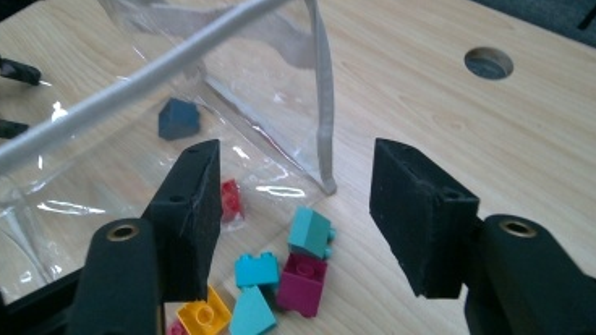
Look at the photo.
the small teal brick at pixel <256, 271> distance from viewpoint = 26 centimeters
